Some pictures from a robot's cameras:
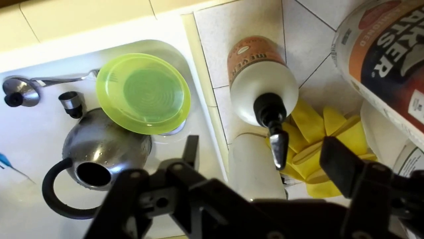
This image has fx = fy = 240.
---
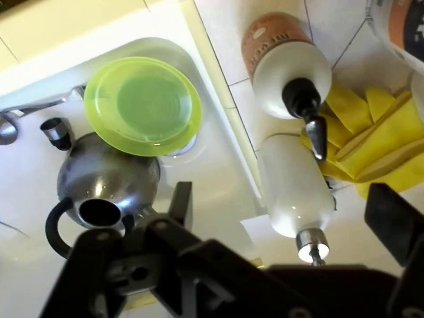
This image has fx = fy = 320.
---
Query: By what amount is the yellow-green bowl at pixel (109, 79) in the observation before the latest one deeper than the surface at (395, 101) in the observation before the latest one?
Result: 0.264 metres.
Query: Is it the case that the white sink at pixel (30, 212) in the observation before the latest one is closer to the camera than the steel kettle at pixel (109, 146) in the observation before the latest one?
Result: No.
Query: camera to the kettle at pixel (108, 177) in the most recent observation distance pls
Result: 0.588 metres.
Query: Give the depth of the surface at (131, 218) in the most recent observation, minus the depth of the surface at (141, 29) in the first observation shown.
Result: 0.280 metres.
